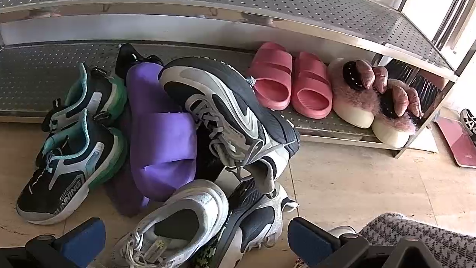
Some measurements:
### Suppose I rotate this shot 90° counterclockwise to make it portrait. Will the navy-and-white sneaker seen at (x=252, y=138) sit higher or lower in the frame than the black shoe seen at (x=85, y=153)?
higher

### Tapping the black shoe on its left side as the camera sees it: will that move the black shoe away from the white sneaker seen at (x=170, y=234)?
no

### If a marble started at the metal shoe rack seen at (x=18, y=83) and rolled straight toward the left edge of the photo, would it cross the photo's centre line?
no

